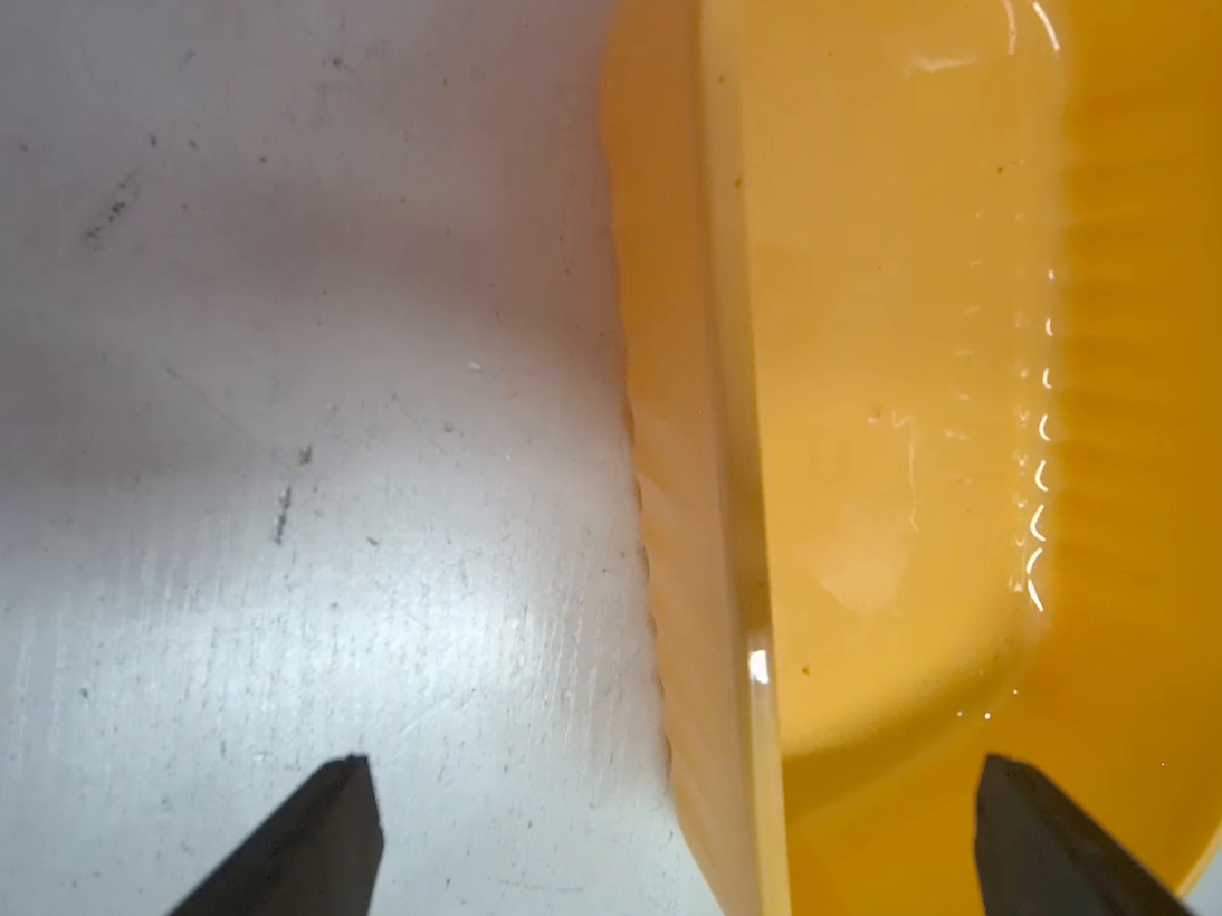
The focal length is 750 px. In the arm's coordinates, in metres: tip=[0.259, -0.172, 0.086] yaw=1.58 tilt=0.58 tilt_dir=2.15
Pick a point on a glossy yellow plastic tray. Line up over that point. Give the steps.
Glossy yellow plastic tray: pixel (975, 78)
Spot straight below the gripper: (499, 579)
Error right in the picture: about 0.127 m
Error up in the picture: about 0.105 m
Picture right, in the arm's axes = (cos(yaw), sin(yaw)) = (cos(1.58), sin(1.58)) = (-0.009, 1.000)
Picture up, in the arm's axes = (-sin(yaw), cos(yaw)) = (-1.000, -0.009)
Move = error right * picture right + error up * picture up = 0.127 * (-0.009, 1.000) + 0.105 * (-1.000, -0.009) = (-0.106, 0.126) m
Goal = tip + move = (0.259, -0.172) + (-0.106, 0.126) = (0.153, -0.046) m
Length of the move = sqrt((-0.106)^2 + 0.126^2) = 0.165 m
Lined up to begin with (within 0.02 m)? 0.165 >= 0.02, so no
